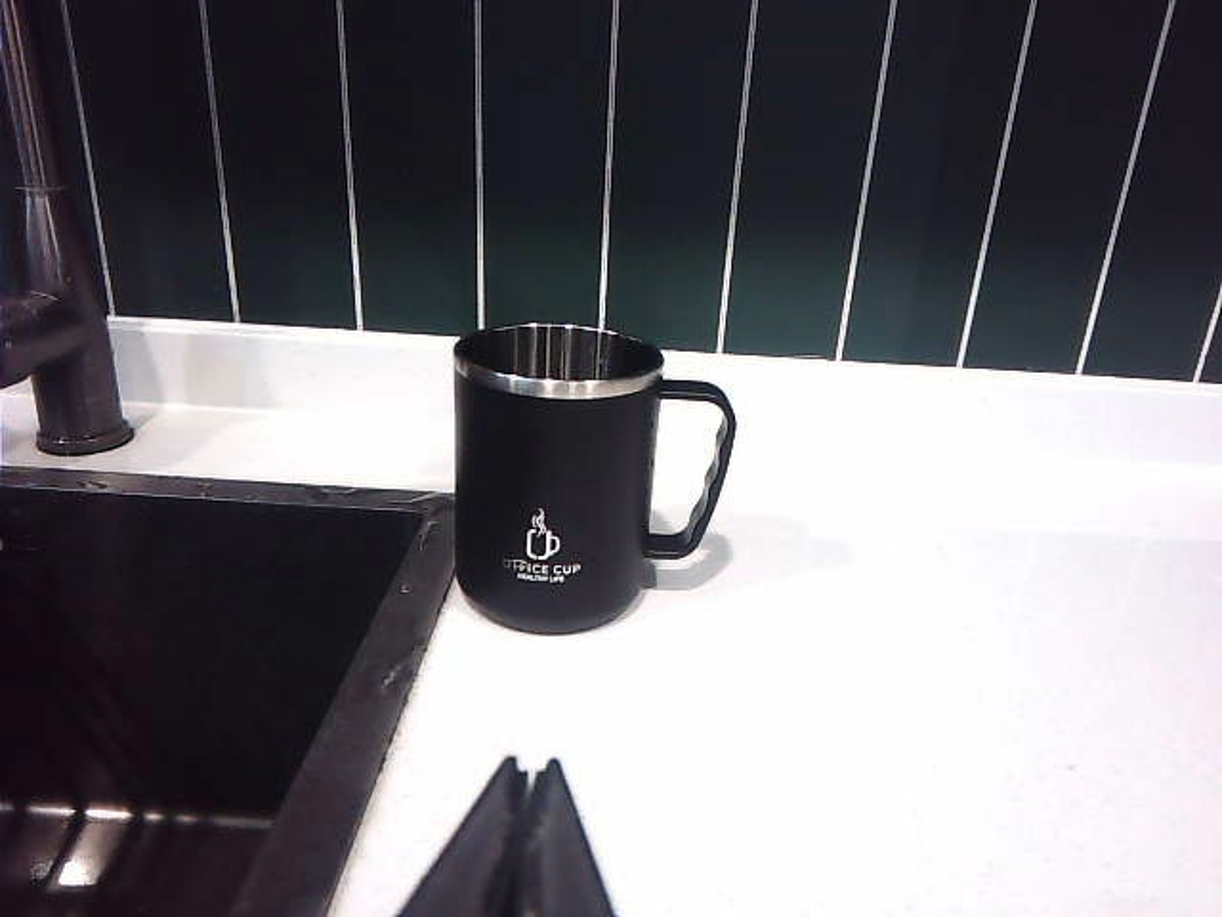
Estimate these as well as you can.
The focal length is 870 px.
narrower than 20 cm, the mug at (556, 488)? Answer yes or no.
Yes
What distance separates the white counter at (917, 633) from the camera? A rough figure will do. Reply in plain English.
Its depth is about 37 cm.
